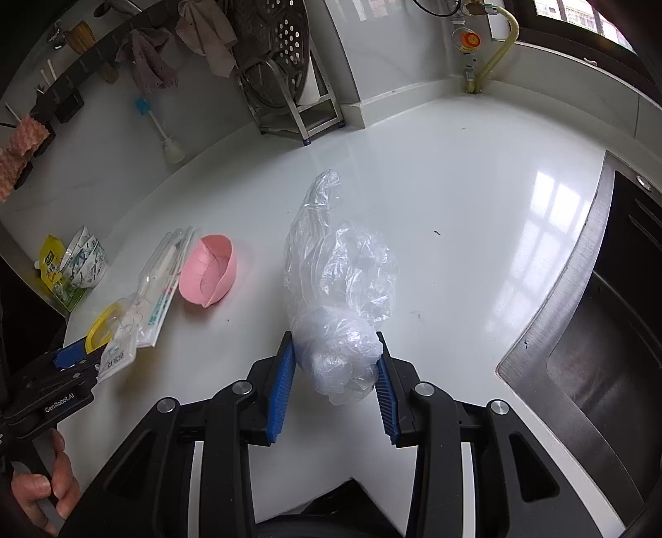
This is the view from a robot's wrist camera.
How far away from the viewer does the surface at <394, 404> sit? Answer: Estimated at 7.2cm.
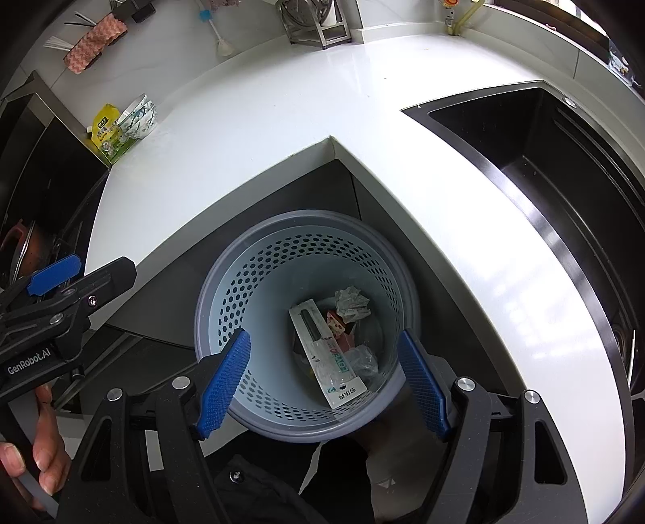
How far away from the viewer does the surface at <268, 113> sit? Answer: Estimated at 30.7cm.
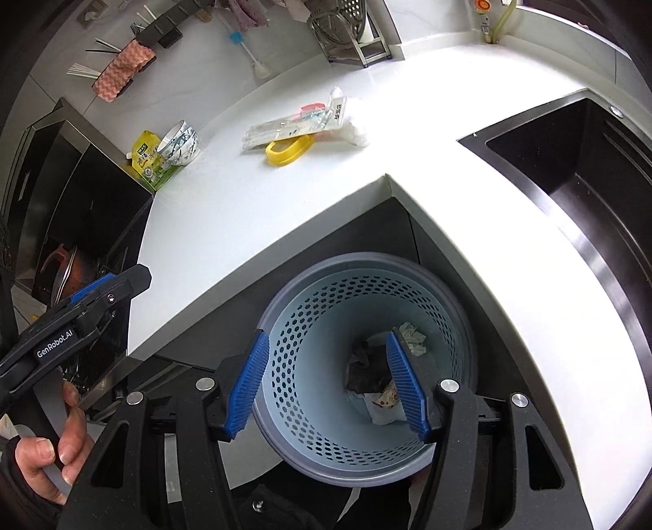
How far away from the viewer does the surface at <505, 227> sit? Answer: Estimated at 16.5cm.
